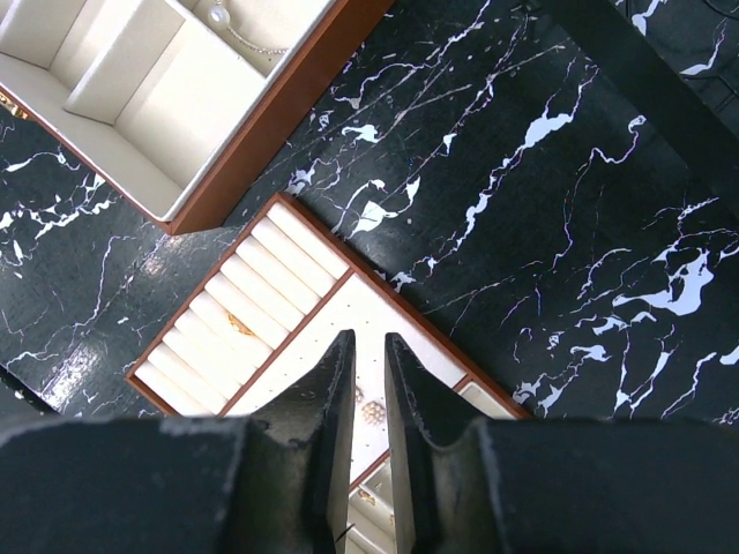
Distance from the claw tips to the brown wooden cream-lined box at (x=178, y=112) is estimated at 20 centimetres.
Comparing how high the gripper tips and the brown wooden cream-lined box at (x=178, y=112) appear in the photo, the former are lower.
